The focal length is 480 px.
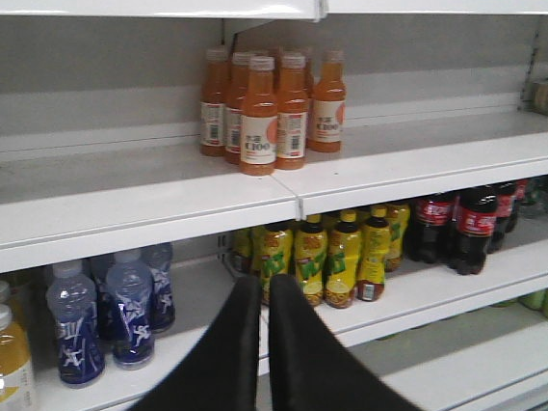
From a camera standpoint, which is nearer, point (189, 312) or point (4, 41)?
point (4, 41)

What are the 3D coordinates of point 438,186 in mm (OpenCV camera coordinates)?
(293, -34, 862)

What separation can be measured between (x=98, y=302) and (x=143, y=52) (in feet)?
1.47

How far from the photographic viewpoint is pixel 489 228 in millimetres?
1061

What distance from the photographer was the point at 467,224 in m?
1.06

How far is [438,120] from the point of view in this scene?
122.4 centimetres

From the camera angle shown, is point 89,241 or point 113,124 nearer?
point 89,241

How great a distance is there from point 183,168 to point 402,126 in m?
0.57

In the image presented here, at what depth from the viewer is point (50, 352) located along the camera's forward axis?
0.81 metres

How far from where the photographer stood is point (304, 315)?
9.6cm

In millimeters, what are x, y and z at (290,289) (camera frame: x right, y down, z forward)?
(4, 19, 110)

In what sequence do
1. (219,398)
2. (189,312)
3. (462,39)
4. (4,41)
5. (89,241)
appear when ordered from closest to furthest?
(219,398), (89,241), (4,41), (189,312), (462,39)

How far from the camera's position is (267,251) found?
3.011ft

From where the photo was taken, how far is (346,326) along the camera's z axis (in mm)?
931

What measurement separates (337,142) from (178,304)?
0.46 meters

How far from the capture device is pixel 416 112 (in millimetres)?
1212

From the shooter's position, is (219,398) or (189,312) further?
(189,312)

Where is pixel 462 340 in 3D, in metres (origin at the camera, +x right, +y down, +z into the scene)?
(0.498, 0.356, 1.299)

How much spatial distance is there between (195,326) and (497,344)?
0.84 m

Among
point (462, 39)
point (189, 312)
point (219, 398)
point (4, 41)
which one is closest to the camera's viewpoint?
point (219, 398)

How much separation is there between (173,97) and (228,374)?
2.969 feet

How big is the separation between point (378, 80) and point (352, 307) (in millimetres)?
526

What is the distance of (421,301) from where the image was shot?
1019 millimetres
